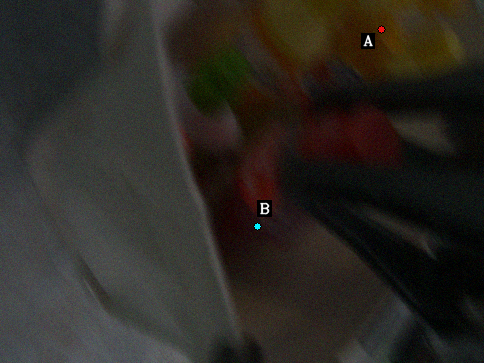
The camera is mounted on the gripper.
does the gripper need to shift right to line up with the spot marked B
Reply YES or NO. YES.
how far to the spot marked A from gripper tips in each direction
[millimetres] Right: 117 millimetres, up: 79 millimetres and forward: 200 millimetres.
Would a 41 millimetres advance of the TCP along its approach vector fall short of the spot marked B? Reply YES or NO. YES.
